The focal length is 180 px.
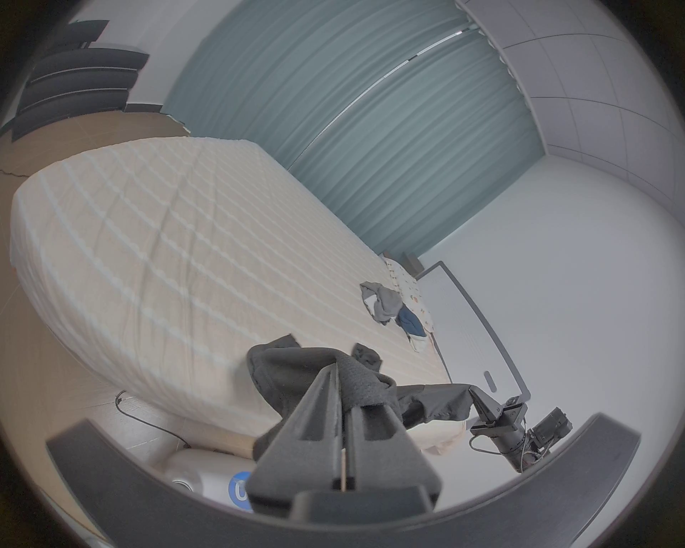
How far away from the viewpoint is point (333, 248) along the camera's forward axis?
3.205ft

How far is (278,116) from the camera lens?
4.058 ft

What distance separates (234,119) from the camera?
1204 millimetres

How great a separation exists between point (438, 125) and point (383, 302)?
66.58 inches

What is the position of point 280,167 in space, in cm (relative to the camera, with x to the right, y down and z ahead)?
(-44.6, -77.4, 120.7)

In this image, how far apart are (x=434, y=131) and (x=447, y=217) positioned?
0.914 m

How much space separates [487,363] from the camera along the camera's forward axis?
0.944m

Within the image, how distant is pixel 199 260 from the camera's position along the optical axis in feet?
1.127

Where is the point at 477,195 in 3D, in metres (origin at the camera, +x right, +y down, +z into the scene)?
(1.503, -0.857, 1.660)

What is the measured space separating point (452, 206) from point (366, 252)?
1.165 metres

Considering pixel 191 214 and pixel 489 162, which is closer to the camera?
pixel 191 214

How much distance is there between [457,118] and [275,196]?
180.7 cm

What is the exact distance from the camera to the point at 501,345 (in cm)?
93.7

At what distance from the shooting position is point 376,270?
4.459ft

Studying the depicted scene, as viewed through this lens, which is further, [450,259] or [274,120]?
[450,259]

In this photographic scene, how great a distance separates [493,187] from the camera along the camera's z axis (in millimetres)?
1588

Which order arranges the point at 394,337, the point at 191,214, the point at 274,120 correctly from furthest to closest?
the point at 274,120 > the point at 394,337 > the point at 191,214

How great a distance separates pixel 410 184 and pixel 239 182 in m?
1.537

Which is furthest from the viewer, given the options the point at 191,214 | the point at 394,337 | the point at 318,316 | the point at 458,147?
the point at 458,147

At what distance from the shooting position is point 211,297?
32.4cm

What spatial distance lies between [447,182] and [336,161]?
1.120 metres

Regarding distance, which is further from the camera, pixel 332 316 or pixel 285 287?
pixel 332 316

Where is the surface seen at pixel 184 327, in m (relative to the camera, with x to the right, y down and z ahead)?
(-0.268, 0.092, 0.249)
